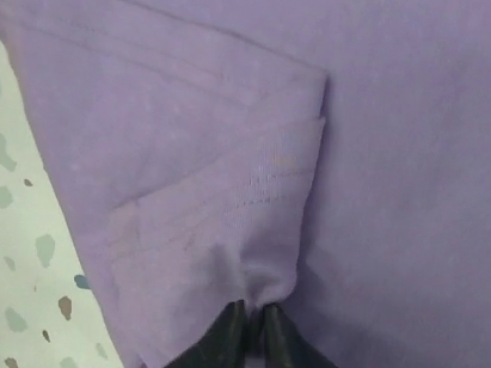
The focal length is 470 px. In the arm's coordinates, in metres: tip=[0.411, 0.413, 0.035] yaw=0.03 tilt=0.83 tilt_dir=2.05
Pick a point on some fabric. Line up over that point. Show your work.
Fabric: at (448, 258)
Where the gripper would land: (253, 311)
Error right in the image ≈ 0.056 m
Error up in the image ≈ 0.018 m
Image right, in the arm's axes = (cos(yaw), sin(yaw)) = (cos(0.03), sin(0.03)) = (1.000, 0.030)
Image up, in the arm's axes = (-sin(yaw), cos(yaw)) = (-0.030, 1.000)
Move = error right × image right + error up × image up = 0.056 × (1.000, 0.030) + 0.018 × (-0.030, 1.000) = (0.055, 0.020) m
Goal = tip + move = (0.411, 0.413) + (0.055, 0.020) = (0.466, 0.433) m
Distance to move = √(0.055² + 0.020²) = 0.059 m
Lined up before the move (within 0.02 m)? 0.059 ≥ 0.02, so no
